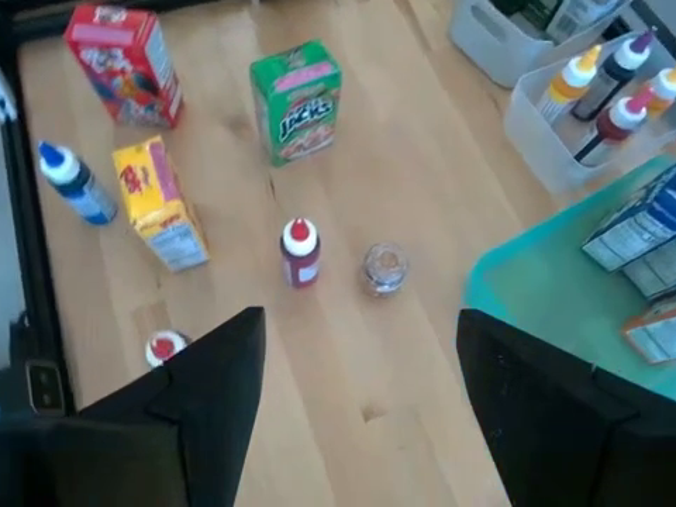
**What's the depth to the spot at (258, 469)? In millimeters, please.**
391 millimeters, roughly.

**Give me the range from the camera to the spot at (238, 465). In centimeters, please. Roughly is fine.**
About 9 centimeters.

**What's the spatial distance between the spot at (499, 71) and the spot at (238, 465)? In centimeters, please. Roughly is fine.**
That's roughly 57 centimeters.

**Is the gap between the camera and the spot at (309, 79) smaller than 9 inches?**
No

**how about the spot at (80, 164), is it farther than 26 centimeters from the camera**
Yes

